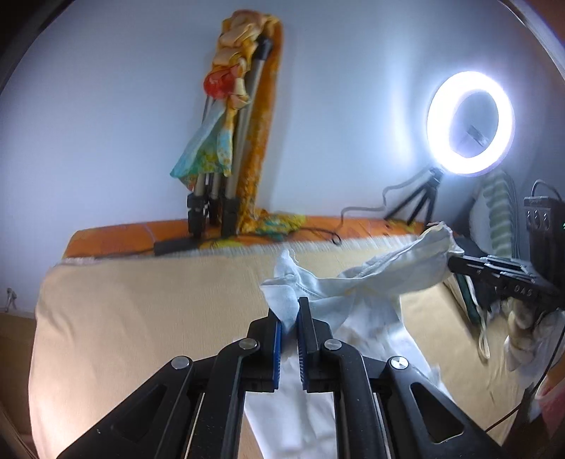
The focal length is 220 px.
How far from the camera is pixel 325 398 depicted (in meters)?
0.17

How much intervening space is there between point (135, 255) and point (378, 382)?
31.9cm

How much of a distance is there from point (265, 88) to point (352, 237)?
12.52 inches

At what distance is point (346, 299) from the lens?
150 mm

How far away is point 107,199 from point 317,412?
1.352ft

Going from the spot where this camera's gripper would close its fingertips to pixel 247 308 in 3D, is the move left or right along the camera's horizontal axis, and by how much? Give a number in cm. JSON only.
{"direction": "left", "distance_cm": 4.1}

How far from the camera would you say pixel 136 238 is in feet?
0.97

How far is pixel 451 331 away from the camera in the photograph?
0.884 ft

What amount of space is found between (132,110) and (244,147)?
17.1 centimetres

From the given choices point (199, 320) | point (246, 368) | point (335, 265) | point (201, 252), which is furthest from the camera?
point (335, 265)

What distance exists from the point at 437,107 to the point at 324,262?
367mm

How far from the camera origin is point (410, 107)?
31.1cm

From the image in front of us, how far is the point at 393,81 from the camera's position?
26.7cm

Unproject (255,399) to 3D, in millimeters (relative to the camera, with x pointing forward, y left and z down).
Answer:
(165, 25, 151)

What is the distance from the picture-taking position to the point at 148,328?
0.633 ft

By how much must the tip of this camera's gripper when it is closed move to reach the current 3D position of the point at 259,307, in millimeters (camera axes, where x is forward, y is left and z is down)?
(124, 28, 46)

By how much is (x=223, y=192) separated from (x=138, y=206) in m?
0.16

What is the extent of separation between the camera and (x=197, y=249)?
0.30 m

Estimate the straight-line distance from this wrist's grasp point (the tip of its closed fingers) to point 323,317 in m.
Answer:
0.03

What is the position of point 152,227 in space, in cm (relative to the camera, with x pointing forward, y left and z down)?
(32.2, 22.1, -2.2)

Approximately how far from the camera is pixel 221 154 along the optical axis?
9.40 inches

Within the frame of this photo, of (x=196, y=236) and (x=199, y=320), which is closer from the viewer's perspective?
(x=199, y=320)

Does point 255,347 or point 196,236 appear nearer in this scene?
point 255,347

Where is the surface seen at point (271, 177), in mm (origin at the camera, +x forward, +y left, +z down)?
(356, 18, -107)

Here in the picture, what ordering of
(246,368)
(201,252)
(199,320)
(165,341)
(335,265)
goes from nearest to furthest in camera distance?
(246,368)
(165,341)
(199,320)
(201,252)
(335,265)

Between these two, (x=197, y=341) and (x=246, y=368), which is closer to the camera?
(x=246, y=368)

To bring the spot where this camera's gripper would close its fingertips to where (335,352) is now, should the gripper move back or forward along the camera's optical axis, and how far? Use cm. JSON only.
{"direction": "back", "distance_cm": 6.3}
